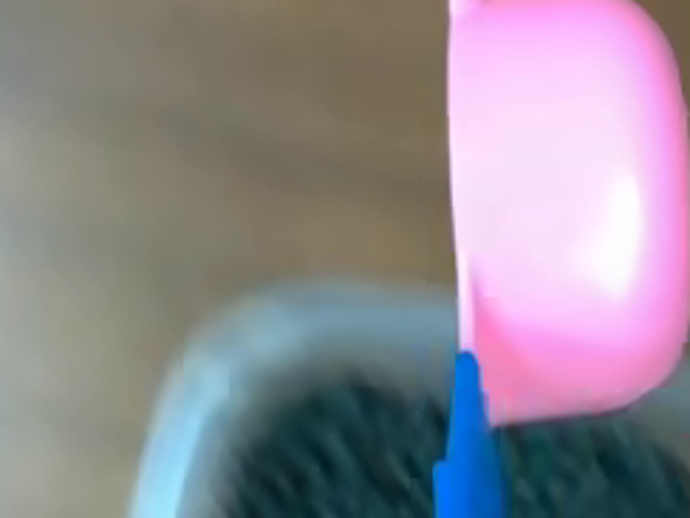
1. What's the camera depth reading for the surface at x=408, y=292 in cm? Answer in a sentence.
Its depth is about 30.8 cm.
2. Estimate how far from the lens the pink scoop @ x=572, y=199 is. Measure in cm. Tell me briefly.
About 12.4 cm from the camera.
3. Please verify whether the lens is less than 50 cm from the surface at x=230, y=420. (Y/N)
Y
